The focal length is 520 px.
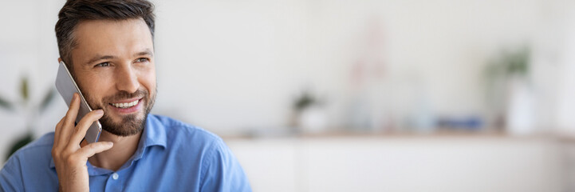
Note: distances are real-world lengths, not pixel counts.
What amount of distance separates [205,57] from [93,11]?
1899mm

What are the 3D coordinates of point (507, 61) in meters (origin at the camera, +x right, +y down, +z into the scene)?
(1.33, -0.21, 3.17)

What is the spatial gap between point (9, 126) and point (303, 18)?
5.66ft

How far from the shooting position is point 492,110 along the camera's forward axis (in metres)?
3.35

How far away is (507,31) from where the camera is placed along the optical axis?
3.29 meters

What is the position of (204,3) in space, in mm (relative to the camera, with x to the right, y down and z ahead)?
(-477, -530, 3016)

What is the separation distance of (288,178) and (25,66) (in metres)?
1.48

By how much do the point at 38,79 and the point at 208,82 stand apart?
0.90 m

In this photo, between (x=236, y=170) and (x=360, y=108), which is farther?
(x=360, y=108)

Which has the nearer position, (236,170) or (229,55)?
(236,170)

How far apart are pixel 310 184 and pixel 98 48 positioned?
2.00m

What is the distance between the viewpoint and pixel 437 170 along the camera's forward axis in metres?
2.99

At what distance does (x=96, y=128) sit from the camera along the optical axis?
3.75 feet

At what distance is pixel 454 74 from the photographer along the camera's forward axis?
11.0 feet

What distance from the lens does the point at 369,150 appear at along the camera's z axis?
9.62ft

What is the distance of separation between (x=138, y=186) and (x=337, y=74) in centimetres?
221

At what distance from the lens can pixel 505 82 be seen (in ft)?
10.6

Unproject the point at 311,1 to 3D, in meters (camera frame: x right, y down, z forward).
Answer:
(0.15, -0.58, 3.22)

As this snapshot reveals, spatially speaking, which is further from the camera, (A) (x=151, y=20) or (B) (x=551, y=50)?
(B) (x=551, y=50)

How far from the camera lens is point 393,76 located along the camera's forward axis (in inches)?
130

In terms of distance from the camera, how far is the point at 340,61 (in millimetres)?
3273
